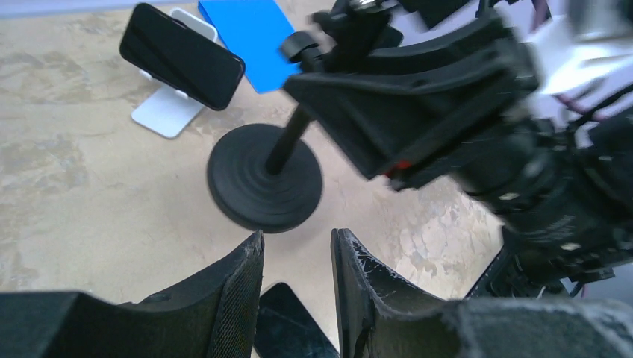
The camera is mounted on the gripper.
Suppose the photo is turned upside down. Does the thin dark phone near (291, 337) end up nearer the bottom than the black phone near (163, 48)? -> no
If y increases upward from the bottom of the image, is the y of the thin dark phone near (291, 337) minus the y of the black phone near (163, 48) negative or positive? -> negative
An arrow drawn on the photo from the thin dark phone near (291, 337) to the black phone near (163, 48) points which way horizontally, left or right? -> left
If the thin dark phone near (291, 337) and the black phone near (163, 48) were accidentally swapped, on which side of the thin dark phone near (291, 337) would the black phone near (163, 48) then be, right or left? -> right
